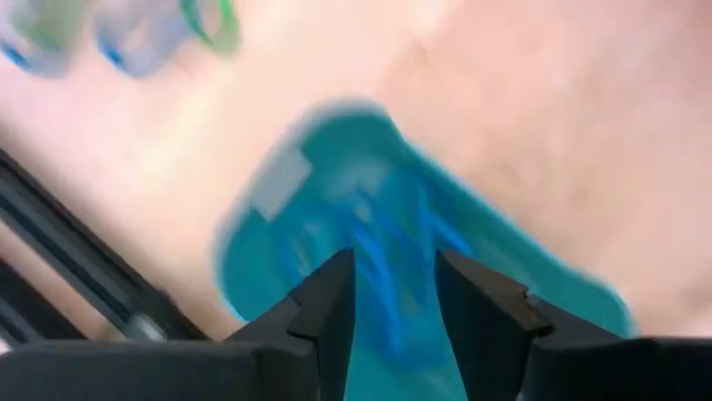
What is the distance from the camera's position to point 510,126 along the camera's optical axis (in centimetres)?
18.9

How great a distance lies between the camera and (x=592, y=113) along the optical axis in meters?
0.184

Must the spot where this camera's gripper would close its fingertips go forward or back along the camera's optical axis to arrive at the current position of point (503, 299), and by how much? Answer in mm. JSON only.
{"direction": "back", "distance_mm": 39}

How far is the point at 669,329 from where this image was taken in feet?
0.598

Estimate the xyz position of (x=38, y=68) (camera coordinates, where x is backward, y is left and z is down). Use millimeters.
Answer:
(-221, 199, -84)

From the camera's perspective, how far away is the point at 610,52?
18.2 centimetres

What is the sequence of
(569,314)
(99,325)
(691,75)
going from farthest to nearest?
(99,325), (691,75), (569,314)

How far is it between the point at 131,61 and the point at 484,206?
0.725 ft

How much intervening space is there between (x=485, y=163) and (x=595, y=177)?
5.6 cm

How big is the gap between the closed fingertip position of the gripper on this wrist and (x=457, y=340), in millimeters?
30

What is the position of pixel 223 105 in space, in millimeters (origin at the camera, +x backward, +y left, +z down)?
(-207, 79, -57)

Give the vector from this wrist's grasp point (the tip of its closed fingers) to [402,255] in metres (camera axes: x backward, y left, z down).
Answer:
(-0.075, -0.012, 0.007)

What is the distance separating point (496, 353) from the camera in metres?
0.068

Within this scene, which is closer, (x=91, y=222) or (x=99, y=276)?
(x=99, y=276)

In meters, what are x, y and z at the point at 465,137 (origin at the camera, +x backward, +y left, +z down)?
(-0.192, -0.057, -0.035)

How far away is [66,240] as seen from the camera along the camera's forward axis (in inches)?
7.96

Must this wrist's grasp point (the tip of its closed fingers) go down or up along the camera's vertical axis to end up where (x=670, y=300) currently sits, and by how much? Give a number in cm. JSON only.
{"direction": "down", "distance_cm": 3.0}

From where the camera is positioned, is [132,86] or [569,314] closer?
[569,314]

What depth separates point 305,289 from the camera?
7.5cm

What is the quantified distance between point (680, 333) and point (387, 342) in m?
0.149

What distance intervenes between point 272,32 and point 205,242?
12.6 centimetres

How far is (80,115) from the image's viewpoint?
0.717ft

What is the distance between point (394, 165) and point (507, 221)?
6.7cm

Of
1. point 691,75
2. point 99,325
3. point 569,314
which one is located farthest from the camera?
point 99,325

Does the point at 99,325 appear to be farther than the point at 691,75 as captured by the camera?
Yes

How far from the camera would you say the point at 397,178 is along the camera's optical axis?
184 mm

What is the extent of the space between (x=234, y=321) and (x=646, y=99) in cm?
25.2
